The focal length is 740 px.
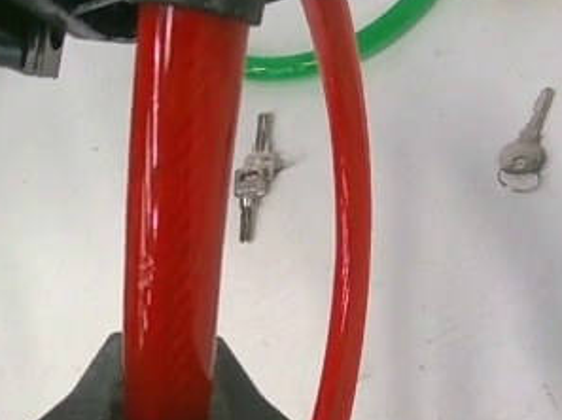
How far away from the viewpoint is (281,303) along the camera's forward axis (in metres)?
0.360

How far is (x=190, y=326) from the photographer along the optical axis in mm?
96

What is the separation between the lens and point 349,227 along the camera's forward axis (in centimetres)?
25.3

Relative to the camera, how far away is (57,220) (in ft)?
1.422

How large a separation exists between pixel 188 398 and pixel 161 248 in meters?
0.024

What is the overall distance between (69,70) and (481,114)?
10.35 inches

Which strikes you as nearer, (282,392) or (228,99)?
(228,99)

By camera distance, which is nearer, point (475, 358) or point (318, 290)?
point (475, 358)

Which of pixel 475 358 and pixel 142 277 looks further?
pixel 475 358

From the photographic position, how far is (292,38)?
1.370 feet

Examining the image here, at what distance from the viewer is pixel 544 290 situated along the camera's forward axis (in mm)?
320

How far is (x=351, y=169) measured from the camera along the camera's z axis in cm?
24.1

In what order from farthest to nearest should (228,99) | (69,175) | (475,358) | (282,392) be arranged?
(69,175) > (282,392) > (475,358) > (228,99)

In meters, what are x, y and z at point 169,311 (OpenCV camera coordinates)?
(-0.015, 0.013, 0.094)

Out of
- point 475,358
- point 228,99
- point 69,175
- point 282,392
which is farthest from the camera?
point 69,175

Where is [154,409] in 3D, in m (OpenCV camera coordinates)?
(-0.018, 0.028, 0.101)

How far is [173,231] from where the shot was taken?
92mm

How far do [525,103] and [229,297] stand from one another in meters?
0.164

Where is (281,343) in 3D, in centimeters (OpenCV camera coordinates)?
(-0.1, 6.4, 35.2)

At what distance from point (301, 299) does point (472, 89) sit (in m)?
0.127

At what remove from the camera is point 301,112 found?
0.397m

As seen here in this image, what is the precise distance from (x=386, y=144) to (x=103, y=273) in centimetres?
16.8

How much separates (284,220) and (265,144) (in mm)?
45
